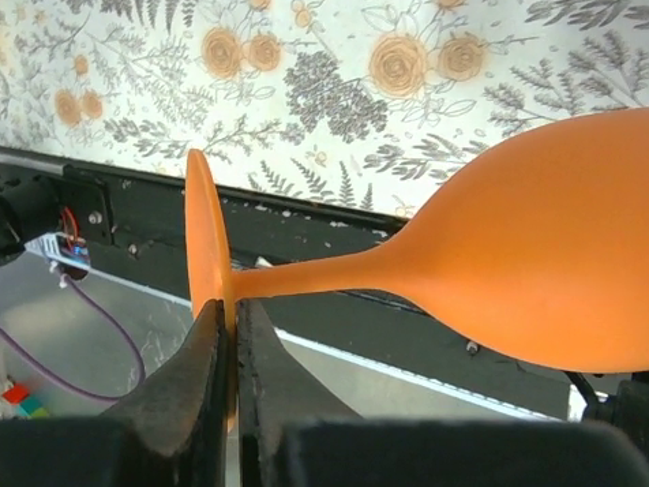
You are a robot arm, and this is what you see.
Question: Can you tell me which is farther away, point <584, 25> or point <38, 366>?
A. point <584, 25>
B. point <38, 366>
Answer: B

Question: Estimate the camera's range to point <413, 341>.
A. 481 mm
B. 882 mm
Answer: A

Question: whats closer to the camera point <102, 124> or point <558, 318>
A. point <102, 124>
B. point <558, 318>
Answer: B

Question: i need the depth for point <23, 150>
A. 2101 mm
B. 643 mm
C. 1162 mm
D. 356 mm
Answer: B

